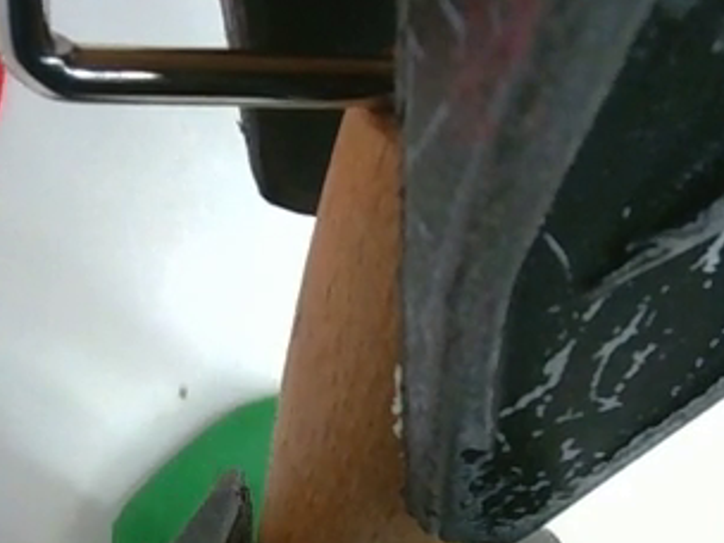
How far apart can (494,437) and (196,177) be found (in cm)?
11.7

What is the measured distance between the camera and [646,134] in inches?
2.22

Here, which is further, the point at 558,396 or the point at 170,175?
the point at 170,175

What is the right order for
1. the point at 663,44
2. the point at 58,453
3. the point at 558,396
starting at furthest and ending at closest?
the point at 58,453 → the point at 558,396 → the point at 663,44

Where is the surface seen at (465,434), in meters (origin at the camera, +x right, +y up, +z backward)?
(0.008, -0.012, -0.076)

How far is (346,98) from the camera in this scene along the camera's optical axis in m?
0.083

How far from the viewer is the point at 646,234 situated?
0.209 feet

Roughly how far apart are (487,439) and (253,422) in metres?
0.109

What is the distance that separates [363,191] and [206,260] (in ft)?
0.335

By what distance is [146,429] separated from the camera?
0.176m

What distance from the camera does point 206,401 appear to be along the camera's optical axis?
0.181 metres

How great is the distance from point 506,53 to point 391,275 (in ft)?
0.126

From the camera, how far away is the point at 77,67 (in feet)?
0.249

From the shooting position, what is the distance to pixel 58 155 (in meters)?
0.175

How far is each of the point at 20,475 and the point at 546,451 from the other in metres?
0.114

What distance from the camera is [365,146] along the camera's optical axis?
0.273 ft

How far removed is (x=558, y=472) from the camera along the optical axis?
0.277ft

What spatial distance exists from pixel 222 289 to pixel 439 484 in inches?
4.17

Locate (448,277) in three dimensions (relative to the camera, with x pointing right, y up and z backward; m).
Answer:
(0.005, 0.000, -0.063)

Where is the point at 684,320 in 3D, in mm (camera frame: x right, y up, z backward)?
(23, -3, -72)

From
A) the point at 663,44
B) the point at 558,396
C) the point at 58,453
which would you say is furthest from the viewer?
the point at 58,453

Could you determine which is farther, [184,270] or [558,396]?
[184,270]
